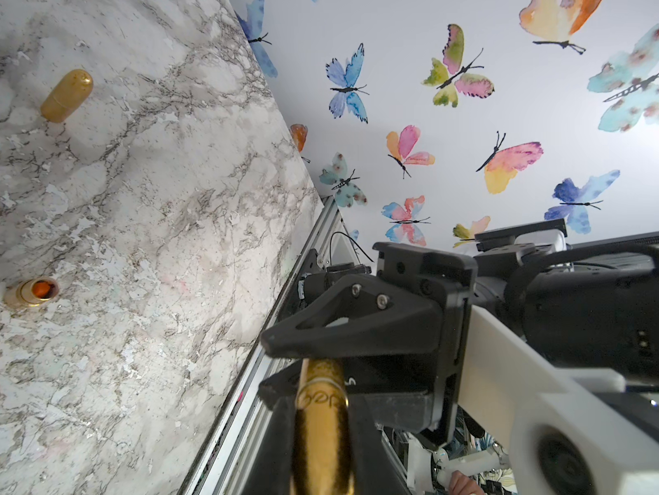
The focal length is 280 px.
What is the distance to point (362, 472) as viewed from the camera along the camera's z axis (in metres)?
0.060

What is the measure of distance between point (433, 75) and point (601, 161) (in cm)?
37.1

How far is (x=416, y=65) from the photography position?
1.874ft

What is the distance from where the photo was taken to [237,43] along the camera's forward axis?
20.31 inches

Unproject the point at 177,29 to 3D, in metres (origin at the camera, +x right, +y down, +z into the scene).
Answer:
(-0.223, -0.296, 0.397)

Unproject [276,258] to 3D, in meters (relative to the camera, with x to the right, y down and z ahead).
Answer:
(-0.101, 0.021, 0.516)

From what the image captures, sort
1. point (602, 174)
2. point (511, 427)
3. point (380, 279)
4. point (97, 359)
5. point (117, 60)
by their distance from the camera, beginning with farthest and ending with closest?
point (602, 174)
point (117, 60)
point (97, 359)
point (380, 279)
point (511, 427)

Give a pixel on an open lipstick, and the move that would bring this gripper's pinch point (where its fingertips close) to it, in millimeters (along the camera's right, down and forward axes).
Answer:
(31, 291), offset (-213, -22, 96)

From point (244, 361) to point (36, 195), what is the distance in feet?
0.984

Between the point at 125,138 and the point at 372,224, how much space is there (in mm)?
624

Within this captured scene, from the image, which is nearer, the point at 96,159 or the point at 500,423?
the point at 500,423

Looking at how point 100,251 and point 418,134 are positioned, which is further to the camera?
point 418,134

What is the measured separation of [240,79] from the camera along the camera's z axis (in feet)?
1.664

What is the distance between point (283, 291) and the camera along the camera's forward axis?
0.520 metres

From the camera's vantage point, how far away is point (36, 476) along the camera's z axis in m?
0.203

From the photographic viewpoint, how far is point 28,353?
210 millimetres

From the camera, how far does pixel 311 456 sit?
0.221ft

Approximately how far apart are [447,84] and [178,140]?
1.697 ft
